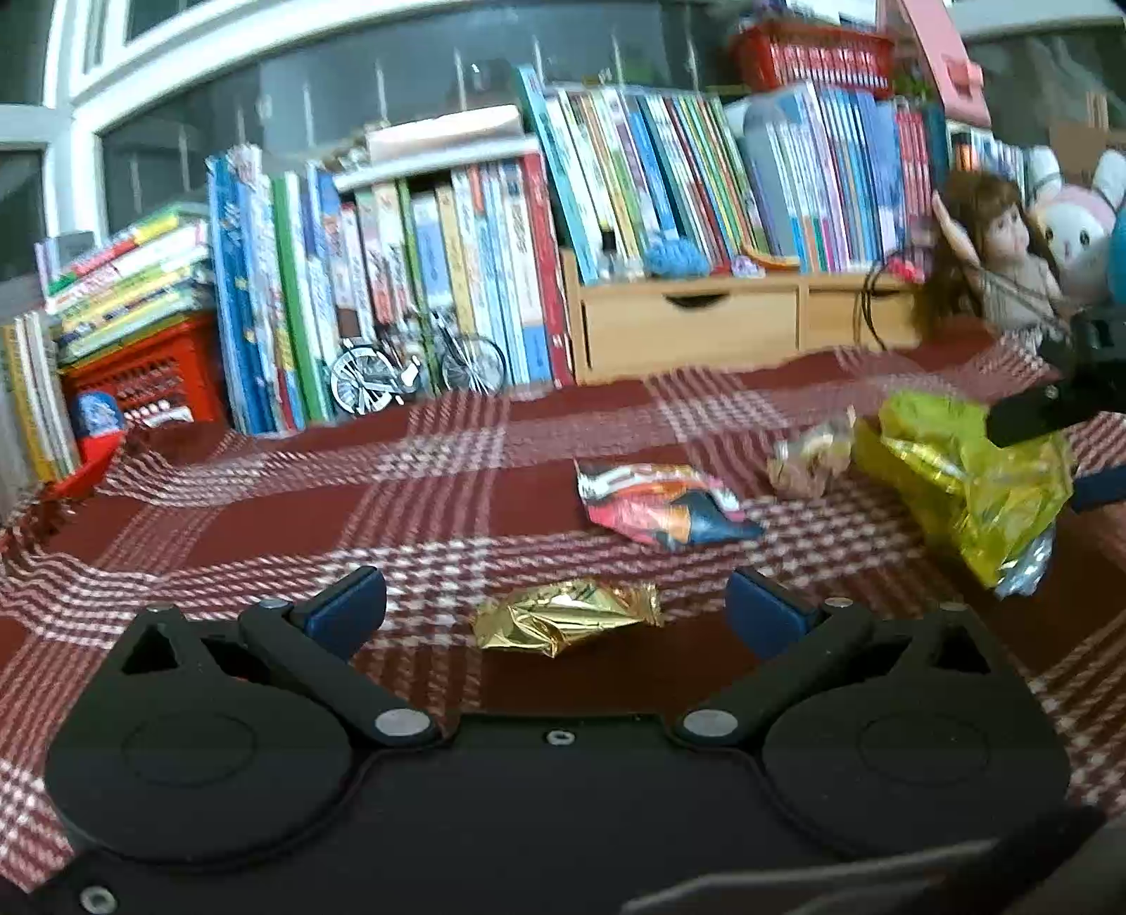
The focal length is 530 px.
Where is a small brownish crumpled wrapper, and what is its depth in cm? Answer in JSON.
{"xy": [810, 457], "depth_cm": 27.0}
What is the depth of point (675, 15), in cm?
59.9
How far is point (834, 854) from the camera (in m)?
0.03
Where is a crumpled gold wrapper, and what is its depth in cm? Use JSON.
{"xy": [567, 619], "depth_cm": 18.1}
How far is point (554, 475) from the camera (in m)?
0.32
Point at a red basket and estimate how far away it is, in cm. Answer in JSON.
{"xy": [147, 373], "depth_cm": 42.1}
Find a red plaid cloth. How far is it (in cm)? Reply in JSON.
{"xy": [281, 507], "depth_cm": 30.9}
